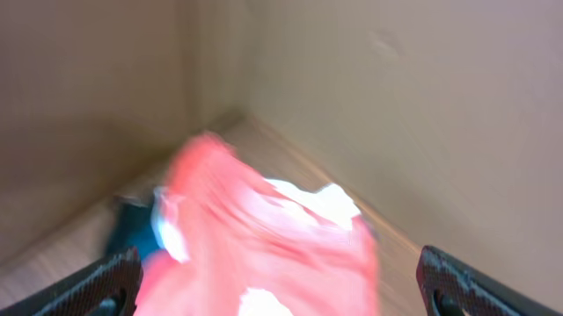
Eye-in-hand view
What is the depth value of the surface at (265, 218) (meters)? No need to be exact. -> About 0.42 meters.
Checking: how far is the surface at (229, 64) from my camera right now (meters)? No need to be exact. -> 0.45 meters, roughly.
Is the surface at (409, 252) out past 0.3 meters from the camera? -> yes
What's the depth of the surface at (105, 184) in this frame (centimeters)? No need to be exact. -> The depth is 38 centimeters.
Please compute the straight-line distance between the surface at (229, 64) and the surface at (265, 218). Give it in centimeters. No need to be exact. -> Just about 25 centimeters.
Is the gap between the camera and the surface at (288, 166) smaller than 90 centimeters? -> yes
